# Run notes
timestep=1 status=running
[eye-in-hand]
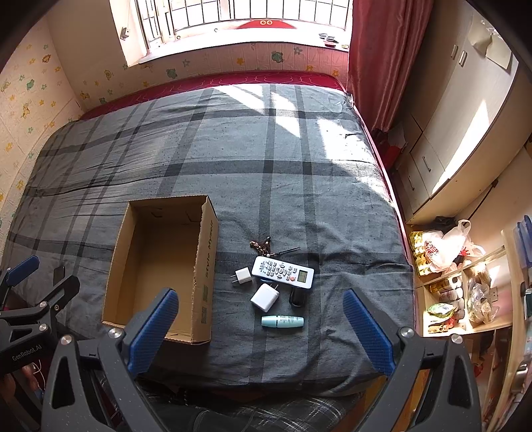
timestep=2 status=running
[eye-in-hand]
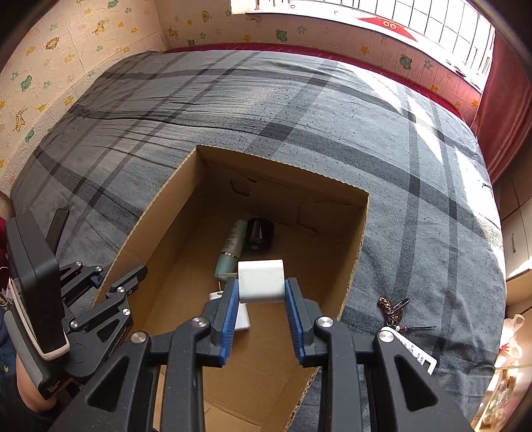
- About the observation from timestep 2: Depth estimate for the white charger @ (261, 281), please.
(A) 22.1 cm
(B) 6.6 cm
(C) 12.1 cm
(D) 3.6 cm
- (C)
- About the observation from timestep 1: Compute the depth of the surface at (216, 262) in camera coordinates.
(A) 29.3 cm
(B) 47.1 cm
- (B)
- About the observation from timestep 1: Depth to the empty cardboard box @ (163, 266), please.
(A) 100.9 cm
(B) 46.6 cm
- (B)
